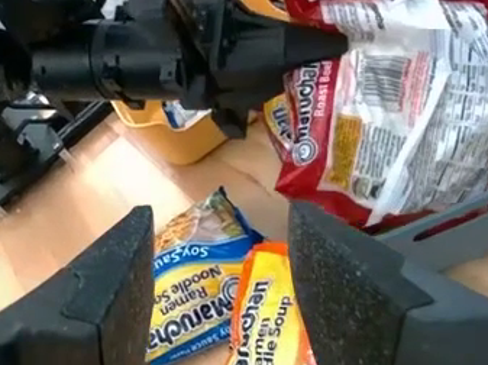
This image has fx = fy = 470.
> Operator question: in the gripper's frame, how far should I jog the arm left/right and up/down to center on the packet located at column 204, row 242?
right 0.012 meters, then down 0.140 meters
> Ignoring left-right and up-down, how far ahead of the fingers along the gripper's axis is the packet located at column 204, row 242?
0.221 meters
